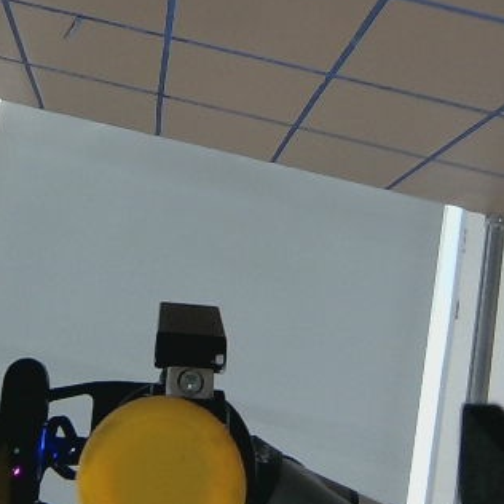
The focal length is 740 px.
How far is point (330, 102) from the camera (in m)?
1.153
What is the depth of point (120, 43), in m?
1.112
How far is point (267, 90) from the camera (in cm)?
116.1
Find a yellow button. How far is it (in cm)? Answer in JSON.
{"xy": [142, 444], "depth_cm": 31.5}
